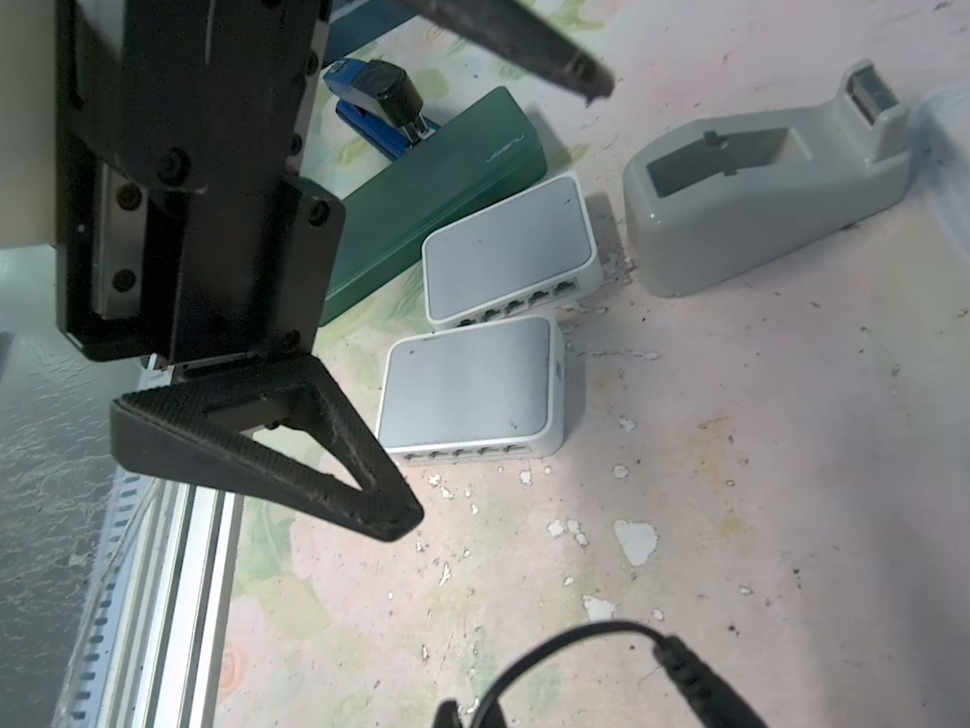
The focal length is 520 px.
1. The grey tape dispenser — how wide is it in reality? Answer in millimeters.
about 66 mm
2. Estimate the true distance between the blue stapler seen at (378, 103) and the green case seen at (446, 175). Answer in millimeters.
about 76 mm
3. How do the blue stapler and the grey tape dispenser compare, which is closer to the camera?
the grey tape dispenser
